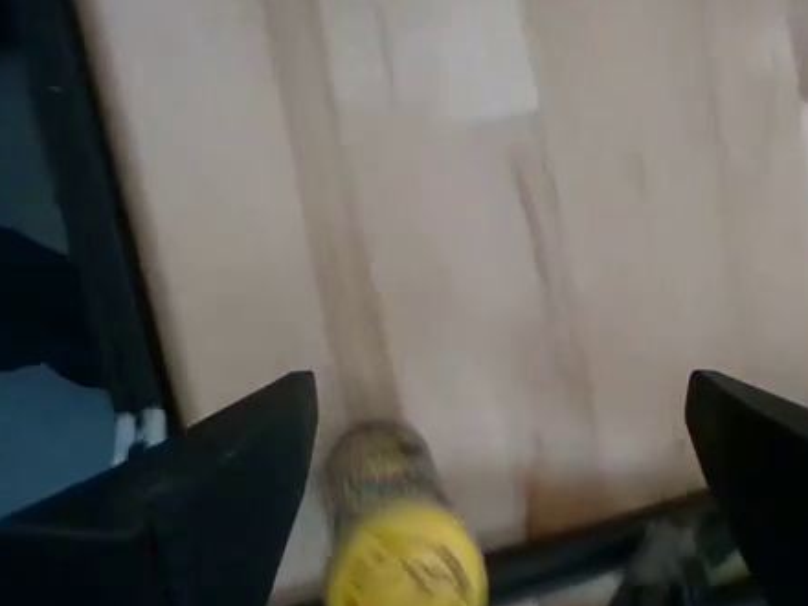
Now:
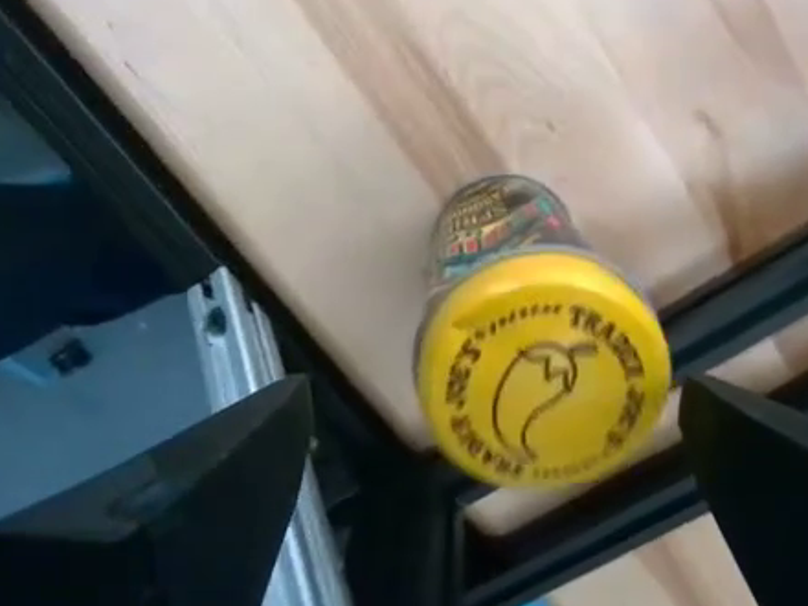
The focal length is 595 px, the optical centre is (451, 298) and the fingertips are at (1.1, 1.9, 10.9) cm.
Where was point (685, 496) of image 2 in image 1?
out of view
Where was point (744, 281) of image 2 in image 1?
[529, 552]
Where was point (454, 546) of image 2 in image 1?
out of view
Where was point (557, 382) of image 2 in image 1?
[424, 595]
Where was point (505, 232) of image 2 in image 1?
[403, 477]
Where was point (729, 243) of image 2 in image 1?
[527, 521]
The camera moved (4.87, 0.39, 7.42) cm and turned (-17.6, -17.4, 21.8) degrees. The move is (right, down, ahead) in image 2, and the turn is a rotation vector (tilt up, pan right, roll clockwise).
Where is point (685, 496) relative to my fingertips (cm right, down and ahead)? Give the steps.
In image 1: out of view, so can't triangulate
Depth by eye ≈ 22.9 cm
Right of the camera = (x − centre x) × depth / focal length = (685 − 451) × 22.9 / 595 = 9.0 cm
Down from the camera = (y − centre y) × depth / focal length = (496 − 298) × 22.9 / 595 = 7.6 cm
From the fingertips = (right, down, depth) − fingertips = (9.0, 7.6, 22.9) − (1.1, 1.9, 10.9) = (7.9, 5.7, 12.0) cm
Between the fingers? no
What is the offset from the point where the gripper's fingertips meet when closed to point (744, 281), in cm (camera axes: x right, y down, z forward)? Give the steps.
In image 1: (529, 552)
Lens distortion: small
Without the rotation = (529, 552) rotated by (17.6, 17.4, -21.8) degrees = (771, 291)
Disparity in x = 771 − 744 = 27 px
Pixels from centre = 771 − 451 = 320 px
Depth = (focal length × move right − pixels from centre × move ahead) / disparity = (595 × 4.87 − 320 × 7.42) / 27 = (2897.65 − 2374.4) / 27 = 523.25 / 27 = 19.4 cm
Right of the camera = (x − centre x) × depth / focal length = (744 − 451) × 19.4 / 595 = 9.6 cm
Down from the camera = (y − centre y) × depth / focal length = (281 − 298) × 19.4 / 595 = -0.6 cm
From the fingertips = (right, down, depth) − fingertips = (9.6, -0.6, 19.4) − (1.1, 1.9, 10.9) = (8.5, -2.5, 8.5) cm
Between the fingers? no
